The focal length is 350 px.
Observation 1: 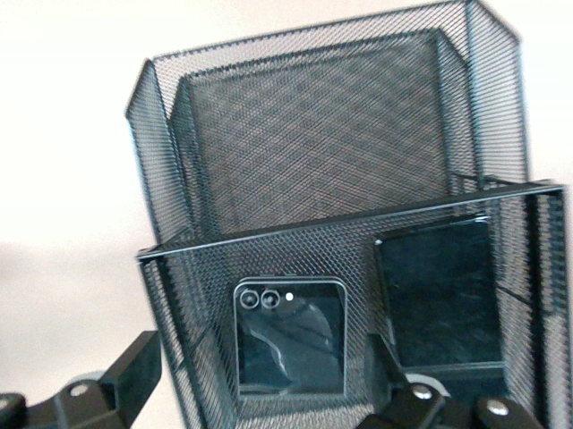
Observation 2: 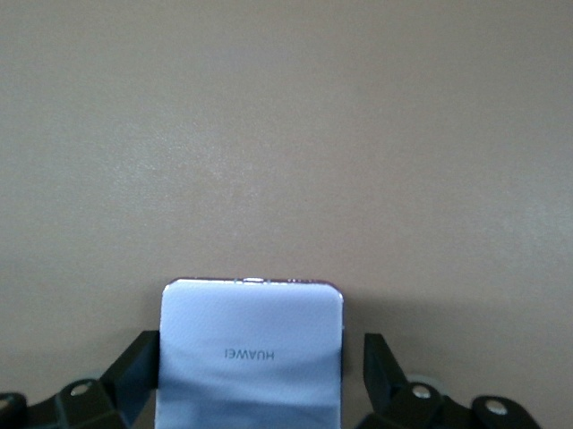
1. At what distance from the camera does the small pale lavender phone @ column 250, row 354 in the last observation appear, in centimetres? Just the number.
13.8
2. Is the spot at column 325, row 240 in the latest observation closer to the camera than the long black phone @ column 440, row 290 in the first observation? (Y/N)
Y
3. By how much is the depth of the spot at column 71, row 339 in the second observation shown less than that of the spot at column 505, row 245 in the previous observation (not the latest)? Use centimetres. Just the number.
8.2
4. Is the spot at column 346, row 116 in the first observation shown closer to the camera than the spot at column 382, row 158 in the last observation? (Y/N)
N
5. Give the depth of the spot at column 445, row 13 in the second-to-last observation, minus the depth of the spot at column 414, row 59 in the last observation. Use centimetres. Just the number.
9.8
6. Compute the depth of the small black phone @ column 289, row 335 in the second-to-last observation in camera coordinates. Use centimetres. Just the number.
22.3
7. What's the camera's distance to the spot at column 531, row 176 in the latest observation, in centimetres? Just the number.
17.1
